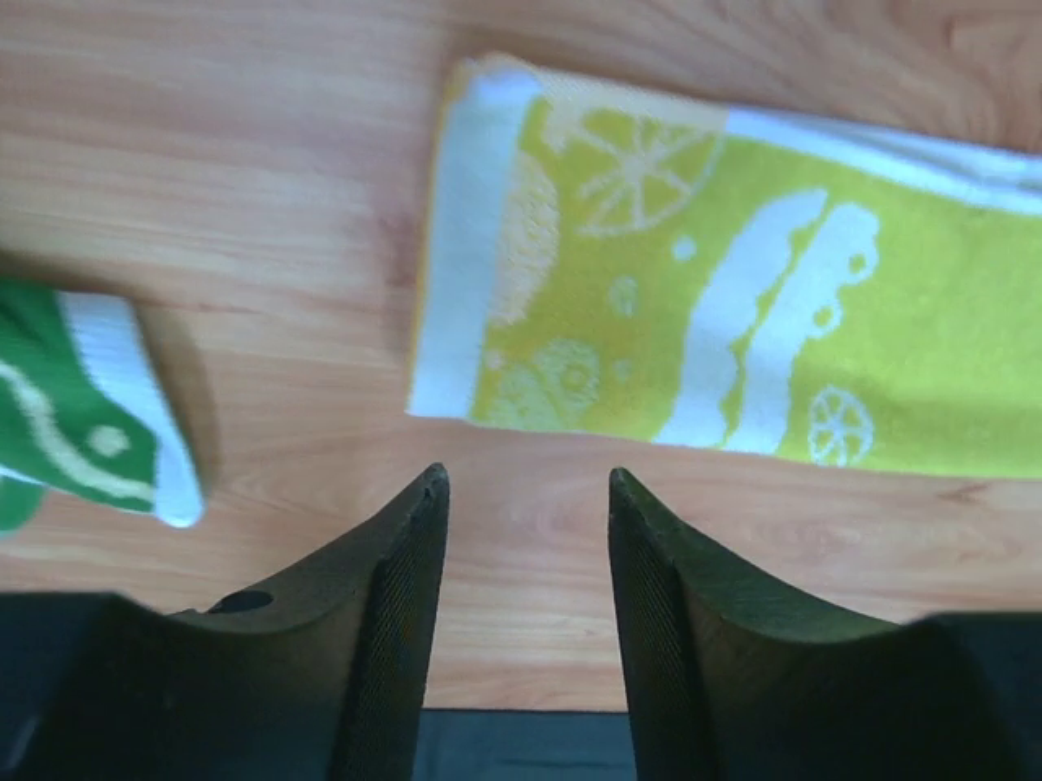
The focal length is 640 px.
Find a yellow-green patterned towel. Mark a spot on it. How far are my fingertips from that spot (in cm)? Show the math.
Where the fingertips would meet: at (527, 482), depth ≈ 14.9 cm
Yellow-green patterned towel: at (663, 269), depth ≈ 21.0 cm
Ahead = object depth − fingertip depth = 21.0 − 14.9 = 6.1 cm
Right of the fingertips ≈ 4.4 cm
Down from the fingertips ≈ -6.2 cm
Straight-line distance = √(ahead² + right² + down²) = √(6.1² + 4.4² + (-6.2)²) = 9.7 cm
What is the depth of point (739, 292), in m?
0.220
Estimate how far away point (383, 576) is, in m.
0.084
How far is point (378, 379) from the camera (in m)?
0.232
